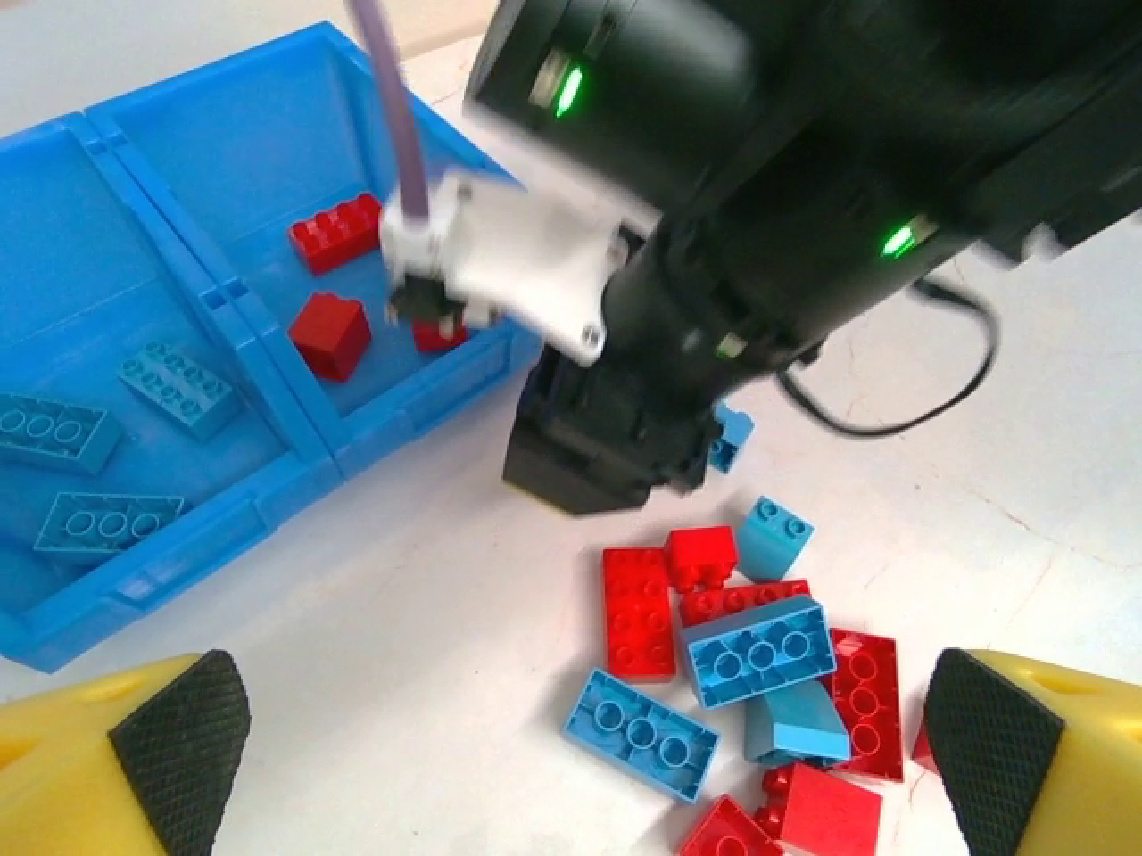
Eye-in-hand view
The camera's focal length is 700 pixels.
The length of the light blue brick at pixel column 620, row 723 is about 6.3 centimeters.
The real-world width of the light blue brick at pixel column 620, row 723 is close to 3.2 centimeters.
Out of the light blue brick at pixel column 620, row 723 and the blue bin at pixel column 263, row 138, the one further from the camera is the blue bin.
